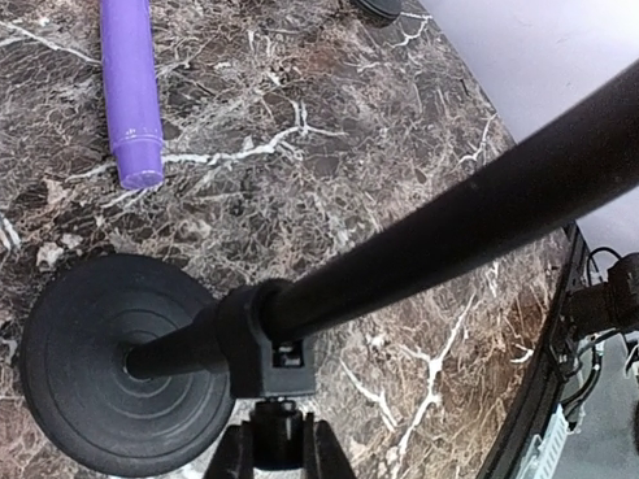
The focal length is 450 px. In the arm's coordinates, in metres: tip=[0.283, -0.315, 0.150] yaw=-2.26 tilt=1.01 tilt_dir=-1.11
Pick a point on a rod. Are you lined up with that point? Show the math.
Rod: at (633, 127)
Where the gripper would land if it went straight down: (133, 421)
Gap right in the image ≈ -0.014 m, ignoring height (the point only appears right of the landing spot because of the viewpoint)
Gap up in the image ≈ 0.028 m
Image right, in the arm's axes = (cos(yaw), sin(yaw)) = (cos(-2.26), sin(-2.26)) = (-0.636, -0.772)
Image up, in the arm's axes = (-sin(yaw), cos(yaw)) = (0.772, -0.636)
Move = gap right · image right + gap up · image up = -0.014 · (-0.636, -0.772) + 0.028 · (0.772, -0.636) = (0.031, -0.007) m
New position = tip + move = (0.283, -0.315) + (0.031, -0.007) = (0.314, -0.322) m
Length of the move = √(0.031² + (-0.007)²) = 0.032 m
Lined up (within 0.02 m)? 0.032 ≥ 0.02, so no
